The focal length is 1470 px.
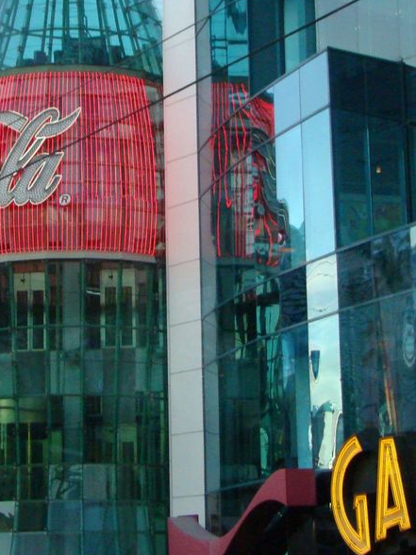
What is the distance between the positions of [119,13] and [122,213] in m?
6.64

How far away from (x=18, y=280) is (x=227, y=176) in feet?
24.1

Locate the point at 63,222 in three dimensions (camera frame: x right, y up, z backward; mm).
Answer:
(-4094, 1564, -41456)

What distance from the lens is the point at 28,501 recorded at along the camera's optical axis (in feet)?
136

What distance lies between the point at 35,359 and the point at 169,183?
20.9 feet

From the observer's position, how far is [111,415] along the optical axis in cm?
4199

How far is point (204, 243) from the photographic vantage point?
41.1m

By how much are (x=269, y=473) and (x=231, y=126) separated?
930 cm

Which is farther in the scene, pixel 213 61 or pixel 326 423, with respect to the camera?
pixel 213 61

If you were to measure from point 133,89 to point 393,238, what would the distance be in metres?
13.8

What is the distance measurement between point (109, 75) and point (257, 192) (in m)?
7.72

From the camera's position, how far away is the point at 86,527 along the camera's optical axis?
134 feet

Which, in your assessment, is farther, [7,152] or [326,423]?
[7,152]

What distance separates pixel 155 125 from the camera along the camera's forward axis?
4299 centimetres

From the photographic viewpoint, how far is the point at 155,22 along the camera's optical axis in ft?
146

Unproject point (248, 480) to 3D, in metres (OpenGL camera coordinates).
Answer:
(1.03, -5.17, -37.63)

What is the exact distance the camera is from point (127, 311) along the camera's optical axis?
139ft

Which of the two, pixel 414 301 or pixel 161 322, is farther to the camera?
pixel 161 322

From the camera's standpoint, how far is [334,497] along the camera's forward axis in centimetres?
3117

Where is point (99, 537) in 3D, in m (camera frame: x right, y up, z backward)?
(-3.01, -7.20, -40.85)

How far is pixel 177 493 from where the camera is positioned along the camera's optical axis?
41.3 meters
